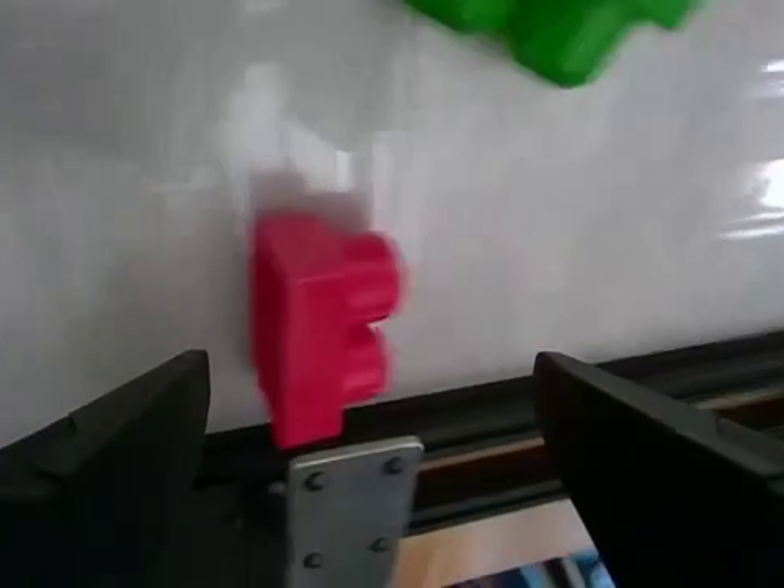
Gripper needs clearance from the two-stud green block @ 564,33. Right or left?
left

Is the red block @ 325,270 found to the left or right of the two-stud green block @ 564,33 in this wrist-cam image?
left

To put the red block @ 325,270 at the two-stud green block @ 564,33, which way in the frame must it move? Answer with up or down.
up

